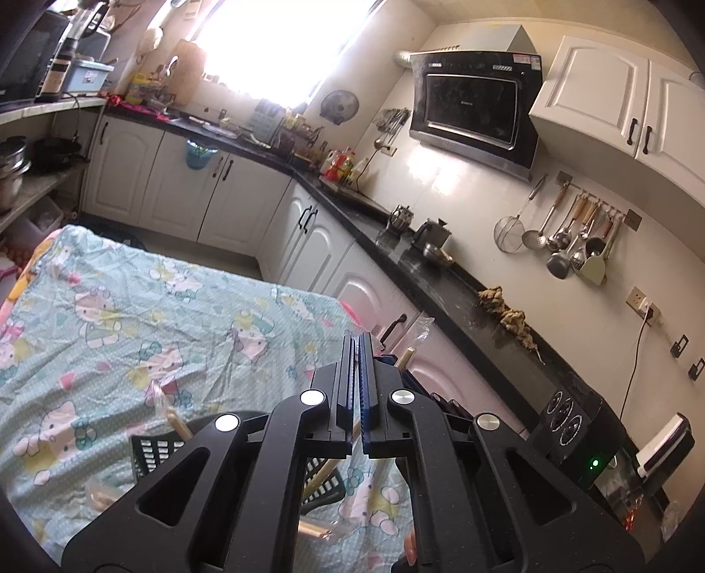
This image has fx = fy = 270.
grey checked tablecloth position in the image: not found
